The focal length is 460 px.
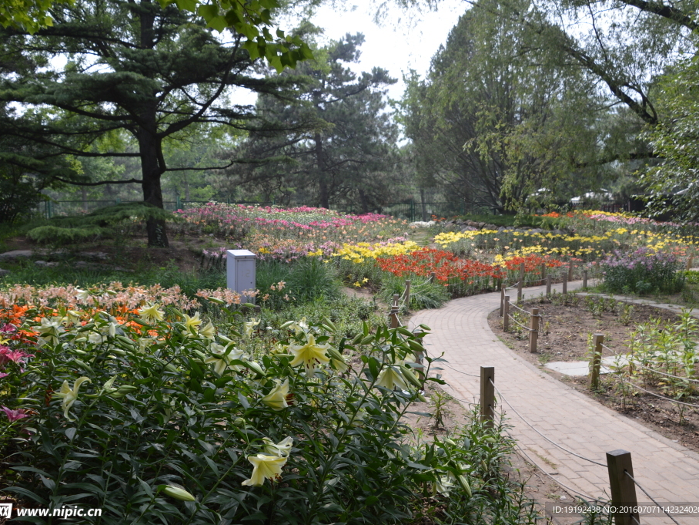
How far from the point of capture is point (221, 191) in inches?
1105

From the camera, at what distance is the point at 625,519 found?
2.19 m

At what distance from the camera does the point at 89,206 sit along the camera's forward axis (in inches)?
1323

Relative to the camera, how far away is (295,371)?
212 centimetres

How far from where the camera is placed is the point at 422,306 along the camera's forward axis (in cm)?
924

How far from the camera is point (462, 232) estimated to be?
1820 centimetres

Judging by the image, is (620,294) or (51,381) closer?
(51,381)

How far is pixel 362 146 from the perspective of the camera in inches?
1131

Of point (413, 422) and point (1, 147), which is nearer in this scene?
point (413, 422)

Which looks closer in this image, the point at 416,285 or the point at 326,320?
the point at 326,320

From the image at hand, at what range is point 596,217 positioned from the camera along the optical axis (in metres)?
20.2

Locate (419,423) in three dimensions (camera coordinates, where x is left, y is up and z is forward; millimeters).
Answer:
(-592, -1377, 3977)

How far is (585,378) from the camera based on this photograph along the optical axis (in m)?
5.44

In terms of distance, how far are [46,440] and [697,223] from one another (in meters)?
11.8

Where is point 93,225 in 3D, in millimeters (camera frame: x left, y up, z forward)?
(5120, 737, 9056)

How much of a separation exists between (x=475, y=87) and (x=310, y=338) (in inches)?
461

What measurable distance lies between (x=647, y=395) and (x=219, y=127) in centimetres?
1336

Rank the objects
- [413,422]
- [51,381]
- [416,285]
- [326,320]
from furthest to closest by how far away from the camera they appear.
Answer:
[416,285] > [413,422] > [326,320] > [51,381]

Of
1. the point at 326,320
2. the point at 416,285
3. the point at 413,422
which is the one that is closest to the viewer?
the point at 326,320

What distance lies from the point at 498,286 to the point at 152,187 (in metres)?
9.01

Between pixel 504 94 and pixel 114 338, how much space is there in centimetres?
2032

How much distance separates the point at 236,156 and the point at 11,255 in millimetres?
17648

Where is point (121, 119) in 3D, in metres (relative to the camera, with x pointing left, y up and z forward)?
(5.20, 3.26, 10.34)
